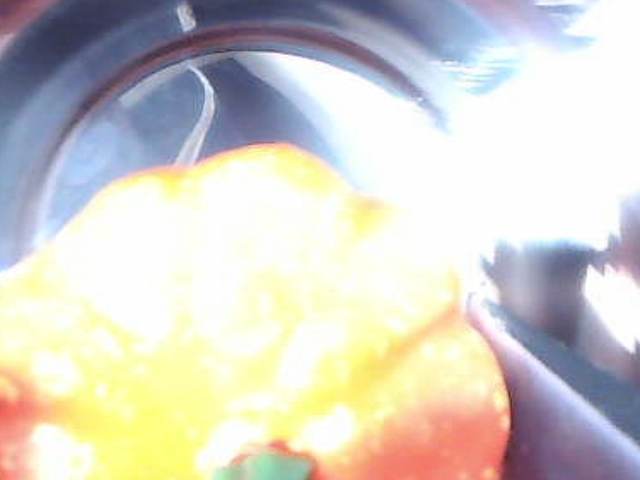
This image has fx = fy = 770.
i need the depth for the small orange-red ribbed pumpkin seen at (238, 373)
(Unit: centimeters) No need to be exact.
10 centimeters

